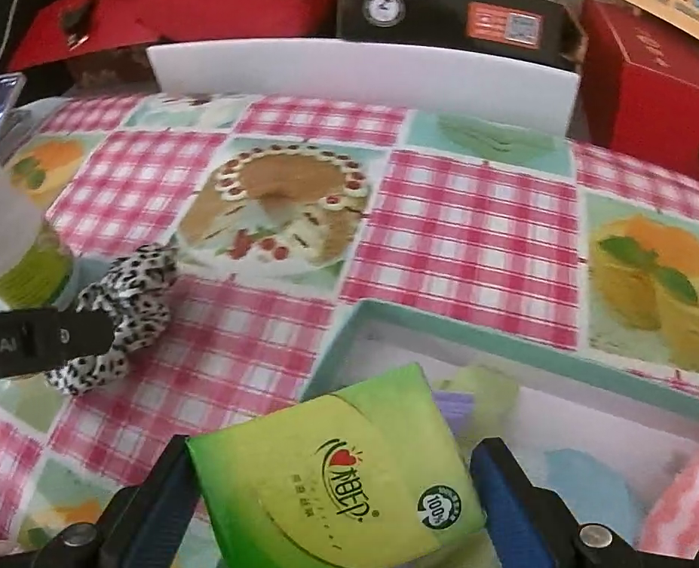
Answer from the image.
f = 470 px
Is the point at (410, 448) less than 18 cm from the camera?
yes
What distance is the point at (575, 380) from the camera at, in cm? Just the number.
17.9
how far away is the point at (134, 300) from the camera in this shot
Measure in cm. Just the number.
19.4
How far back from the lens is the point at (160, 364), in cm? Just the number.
22.0
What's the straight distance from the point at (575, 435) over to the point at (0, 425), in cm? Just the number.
30.2
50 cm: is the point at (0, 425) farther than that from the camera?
no
